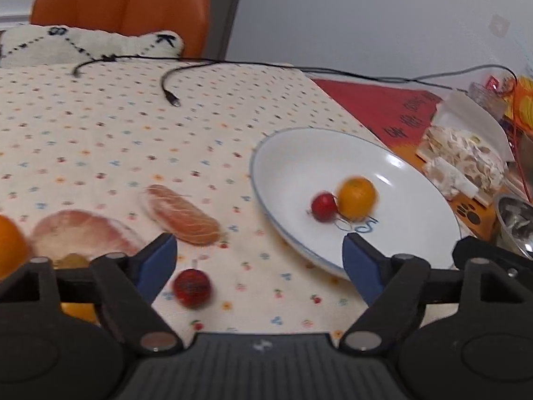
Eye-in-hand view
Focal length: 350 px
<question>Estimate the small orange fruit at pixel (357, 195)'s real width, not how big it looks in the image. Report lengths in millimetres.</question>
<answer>Approximately 34 mm</answer>
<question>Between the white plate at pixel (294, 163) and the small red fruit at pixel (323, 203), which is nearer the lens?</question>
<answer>The small red fruit</answer>
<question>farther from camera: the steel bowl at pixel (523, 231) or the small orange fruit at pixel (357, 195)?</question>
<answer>The steel bowl</answer>
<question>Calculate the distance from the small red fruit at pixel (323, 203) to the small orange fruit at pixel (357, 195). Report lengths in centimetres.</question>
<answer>Approximately 3.0 cm</answer>
